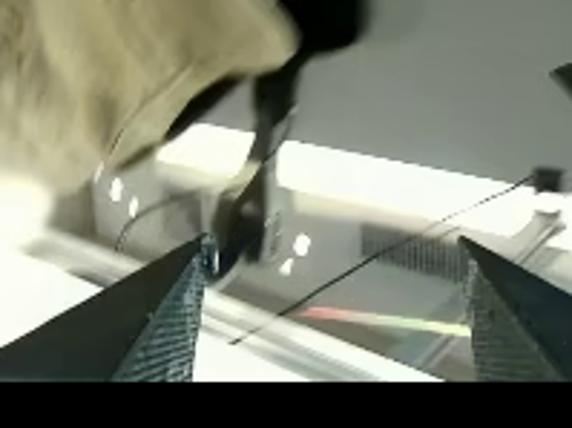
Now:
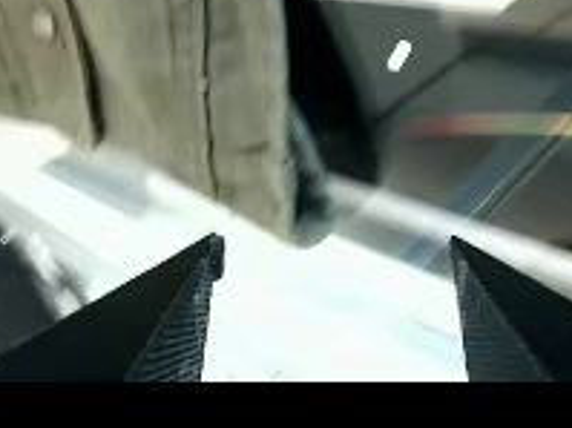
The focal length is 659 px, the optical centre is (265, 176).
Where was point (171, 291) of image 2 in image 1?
on the gripper
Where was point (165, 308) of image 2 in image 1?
on the gripper
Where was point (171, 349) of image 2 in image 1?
on the gripper
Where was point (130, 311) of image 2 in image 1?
on the gripper
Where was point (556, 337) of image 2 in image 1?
on the gripper
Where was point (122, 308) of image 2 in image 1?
on the gripper
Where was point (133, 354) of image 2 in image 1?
on the gripper
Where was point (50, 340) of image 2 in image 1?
on the gripper
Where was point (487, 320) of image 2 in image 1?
on the gripper
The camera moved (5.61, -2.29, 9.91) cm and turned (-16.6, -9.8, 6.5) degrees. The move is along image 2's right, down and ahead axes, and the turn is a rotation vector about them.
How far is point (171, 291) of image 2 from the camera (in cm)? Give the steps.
Same point in image 1: it moves with the camera, so can't triangulate
Depth by eye: about 13.1 cm
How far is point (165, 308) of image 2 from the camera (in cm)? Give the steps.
Same point in image 1: it moves with the camera, so can't triangulate
Depth by eye: about 12.5 cm
